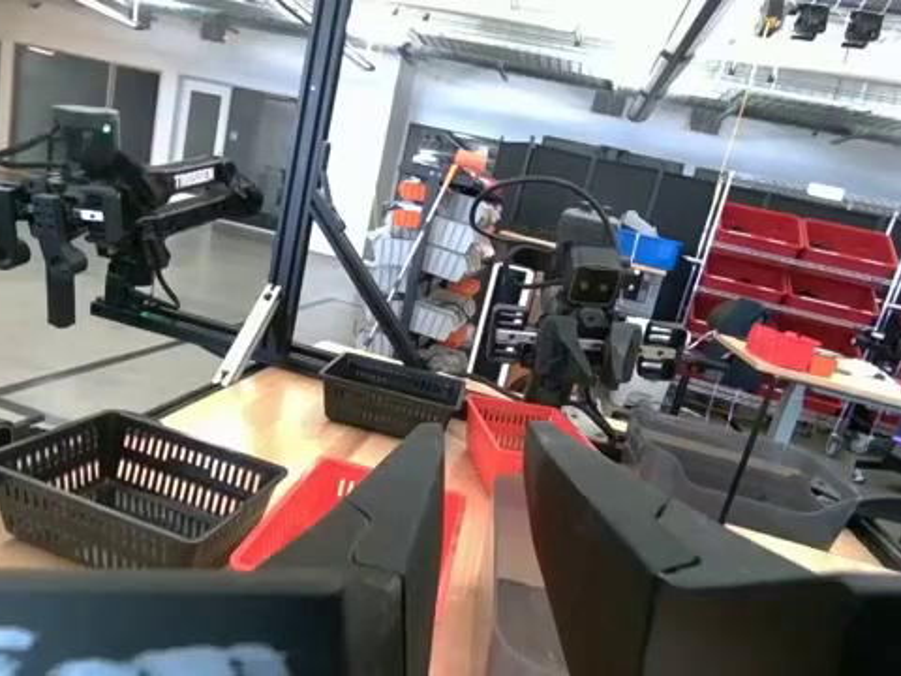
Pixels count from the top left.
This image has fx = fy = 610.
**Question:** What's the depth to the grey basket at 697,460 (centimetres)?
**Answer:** approx. 61.4 centimetres

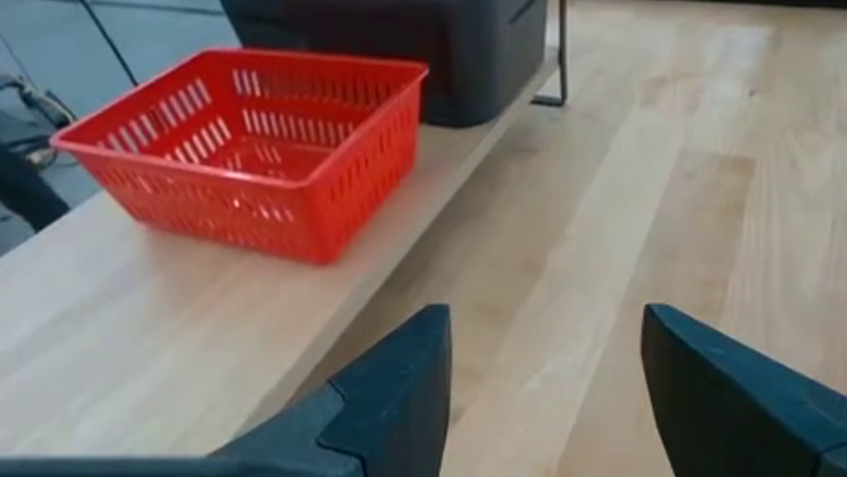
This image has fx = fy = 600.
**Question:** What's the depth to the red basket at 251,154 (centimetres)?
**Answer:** approx. 37.6 centimetres

